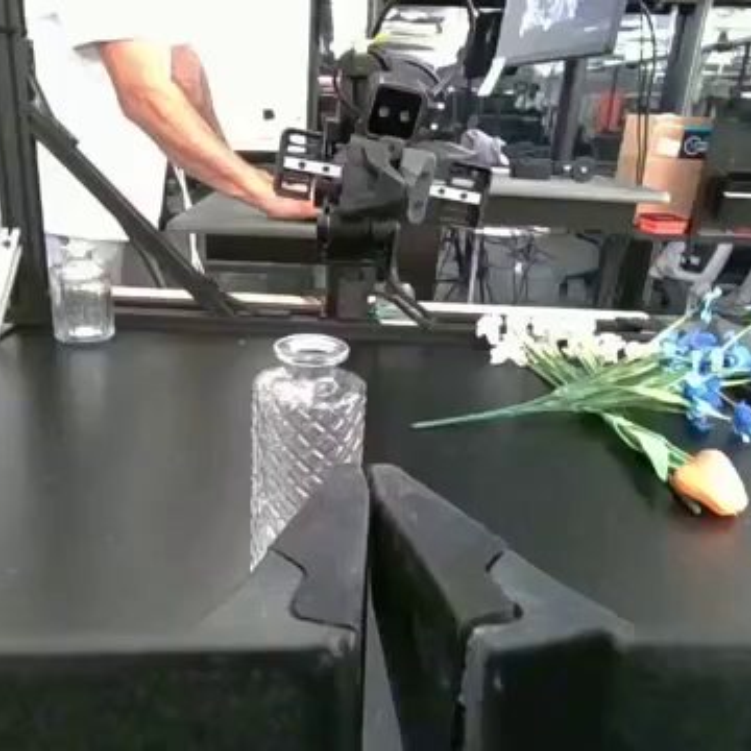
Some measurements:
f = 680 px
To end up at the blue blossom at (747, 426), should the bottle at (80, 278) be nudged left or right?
right
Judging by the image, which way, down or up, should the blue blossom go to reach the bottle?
up
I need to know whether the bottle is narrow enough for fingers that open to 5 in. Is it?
yes
